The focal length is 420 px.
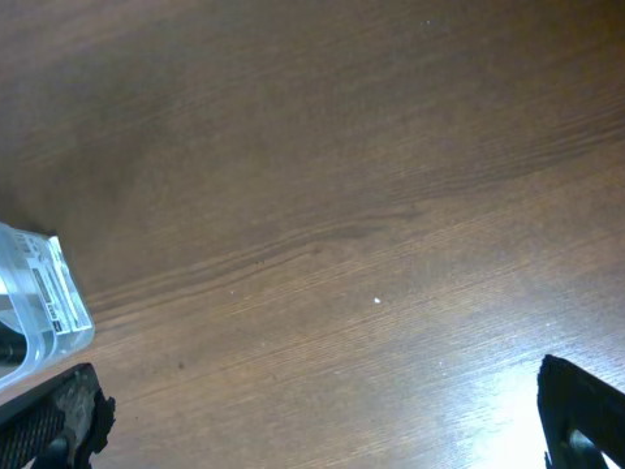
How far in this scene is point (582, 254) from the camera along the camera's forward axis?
386 mm

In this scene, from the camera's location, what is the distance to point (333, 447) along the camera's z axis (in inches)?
14.73

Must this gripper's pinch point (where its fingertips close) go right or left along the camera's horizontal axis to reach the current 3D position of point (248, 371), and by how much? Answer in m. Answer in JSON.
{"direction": "left", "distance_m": 0.056}

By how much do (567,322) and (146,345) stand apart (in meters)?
0.38

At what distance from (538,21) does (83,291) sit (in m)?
0.51

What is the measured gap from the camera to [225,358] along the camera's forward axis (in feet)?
1.26

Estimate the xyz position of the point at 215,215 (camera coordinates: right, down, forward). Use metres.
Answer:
(-0.092, -0.018, 0.398)

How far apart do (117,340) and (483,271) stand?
0.34m

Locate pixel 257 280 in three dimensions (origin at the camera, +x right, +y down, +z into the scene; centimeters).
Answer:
(-5.1, 4.3, 39.1)

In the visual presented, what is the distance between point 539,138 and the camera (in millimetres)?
399

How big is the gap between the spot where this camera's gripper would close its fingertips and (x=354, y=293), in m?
0.30

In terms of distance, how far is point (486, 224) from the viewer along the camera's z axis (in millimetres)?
391

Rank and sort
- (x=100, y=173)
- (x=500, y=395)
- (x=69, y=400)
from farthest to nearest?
1. (x=100, y=173)
2. (x=500, y=395)
3. (x=69, y=400)

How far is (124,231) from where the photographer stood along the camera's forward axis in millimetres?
399

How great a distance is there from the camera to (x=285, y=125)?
406 mm

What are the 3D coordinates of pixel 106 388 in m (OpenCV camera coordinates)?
(-0.044, 0.033, 0.089)

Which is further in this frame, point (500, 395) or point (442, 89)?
point (442, 89)

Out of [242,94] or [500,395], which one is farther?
[242,94]

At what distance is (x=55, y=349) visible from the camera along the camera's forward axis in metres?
0.32

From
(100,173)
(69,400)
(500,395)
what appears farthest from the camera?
(100,173)

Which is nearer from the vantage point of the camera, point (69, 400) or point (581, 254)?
point (69, 400)

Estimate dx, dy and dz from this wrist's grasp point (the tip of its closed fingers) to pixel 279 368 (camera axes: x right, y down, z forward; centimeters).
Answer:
(-2.8, 8.6, 28.7)

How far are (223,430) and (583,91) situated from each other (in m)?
0.46

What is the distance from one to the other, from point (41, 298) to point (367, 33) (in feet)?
1.24

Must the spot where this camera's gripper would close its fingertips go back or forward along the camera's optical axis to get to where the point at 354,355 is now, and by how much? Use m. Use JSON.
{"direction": "forward", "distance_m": 0.287}

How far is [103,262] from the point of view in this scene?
1.299 ft

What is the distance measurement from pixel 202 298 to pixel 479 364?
0.844 feet
